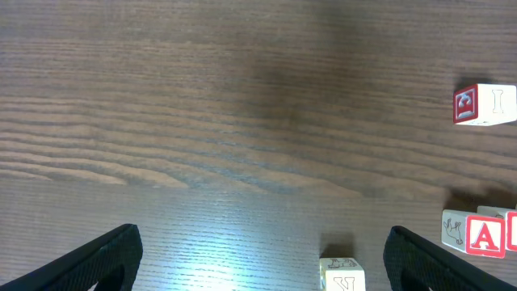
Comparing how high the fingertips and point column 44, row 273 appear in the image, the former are higher.
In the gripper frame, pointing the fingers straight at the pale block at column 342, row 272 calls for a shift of 6.4 cm to the right and 10.6 cm down.
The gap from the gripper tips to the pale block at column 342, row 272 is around 14.1 cm.
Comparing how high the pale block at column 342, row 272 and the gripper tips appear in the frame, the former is lower.
